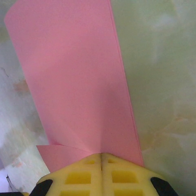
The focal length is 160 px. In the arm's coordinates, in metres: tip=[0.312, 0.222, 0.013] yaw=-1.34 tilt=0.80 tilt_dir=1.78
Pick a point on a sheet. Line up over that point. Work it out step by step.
Sheet: at (77, 82)
Going straight down, the gripper lands at: (104, 158)
Gap right in the image ≈ -0.019 m
Gap up in the image ≈ 0.043 m
Image right, in the arm's axes = (cos(yaw), sin(yaw)) = (cos(-1.34), sin(-1.34)) = (0.229, -0.973)
Image up, in the arm's axes = (-sin(yaw), cos(yaw)) = (0.973, 0.229)
Move = gap right × image right + gap up × image up = -0.019 × (0.229, -0.973) + 0.043 × (0.973, 0.229) = (0.037, 0.028) m
Goal = tip + move = (0.312, 0.222) + (0.037, 0.028) = (0.349, 0.250) m
Distance to move = √(0.037² + 0.028²) = 0.046 m
Lined up already (within 0.02 m)? 0.046 ≥ 0.02, so no
